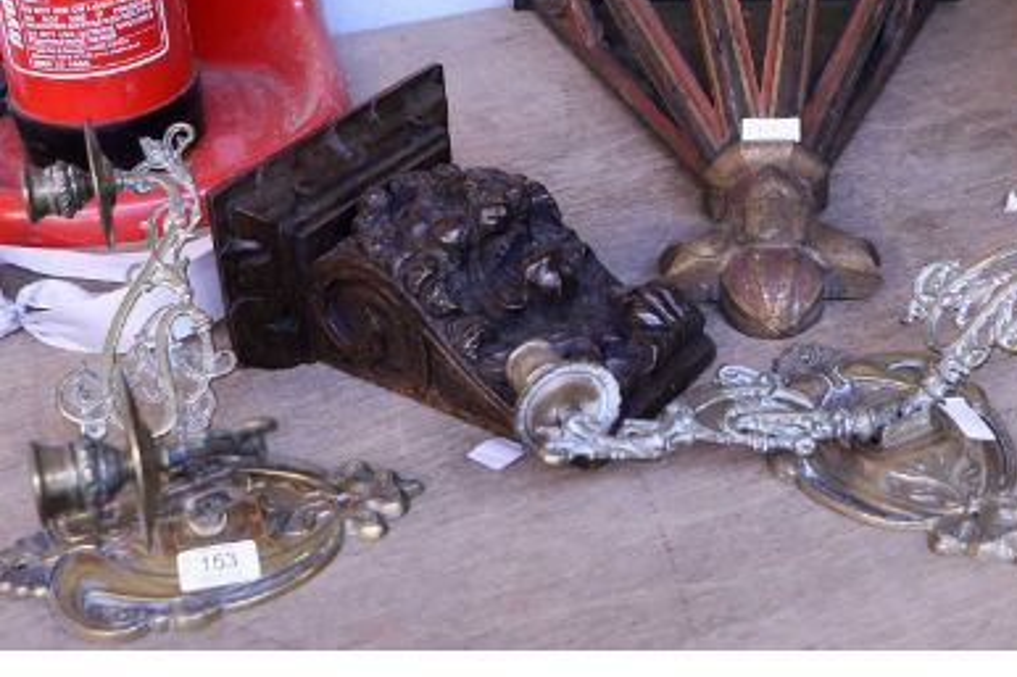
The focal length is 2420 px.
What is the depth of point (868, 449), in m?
1.116
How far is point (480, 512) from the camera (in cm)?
109.3
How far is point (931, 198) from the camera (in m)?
1.296
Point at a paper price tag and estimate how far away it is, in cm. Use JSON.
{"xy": [217, 565], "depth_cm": 106.3}
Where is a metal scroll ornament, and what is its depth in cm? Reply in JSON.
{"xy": [883, 396], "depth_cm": 114.9}
